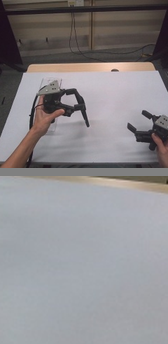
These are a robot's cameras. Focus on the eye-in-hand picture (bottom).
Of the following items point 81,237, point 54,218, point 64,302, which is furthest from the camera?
point 54,218

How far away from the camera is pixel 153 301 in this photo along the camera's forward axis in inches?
9.60

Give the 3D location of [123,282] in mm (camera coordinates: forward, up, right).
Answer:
(266, -19, 31)

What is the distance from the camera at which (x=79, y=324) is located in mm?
222

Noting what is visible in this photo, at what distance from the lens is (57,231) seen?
354 mm

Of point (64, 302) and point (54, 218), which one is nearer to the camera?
point (64, 302)

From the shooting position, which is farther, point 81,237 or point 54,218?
point 54,218

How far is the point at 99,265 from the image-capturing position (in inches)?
11.35

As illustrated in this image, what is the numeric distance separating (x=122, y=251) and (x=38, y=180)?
28.5 centimetres

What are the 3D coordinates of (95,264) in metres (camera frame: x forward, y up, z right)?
(0.292, -0.004, 0.009)

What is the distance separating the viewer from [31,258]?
303 millimetres

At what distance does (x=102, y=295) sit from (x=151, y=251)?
0.273 feet

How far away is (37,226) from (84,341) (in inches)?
7.69

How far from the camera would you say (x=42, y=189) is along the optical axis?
0.491 m

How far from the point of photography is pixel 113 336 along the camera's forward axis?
0.213 meters

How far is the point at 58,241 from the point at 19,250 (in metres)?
0.044

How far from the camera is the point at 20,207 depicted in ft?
1.392

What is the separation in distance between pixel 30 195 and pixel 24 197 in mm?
15

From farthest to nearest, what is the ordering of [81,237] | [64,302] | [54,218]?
[54,218]
[81,237]
[64,302]

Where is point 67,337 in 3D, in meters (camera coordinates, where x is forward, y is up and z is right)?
(0.211, -0.053, -0.012)

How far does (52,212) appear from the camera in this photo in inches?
15.98

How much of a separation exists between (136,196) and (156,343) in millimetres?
277
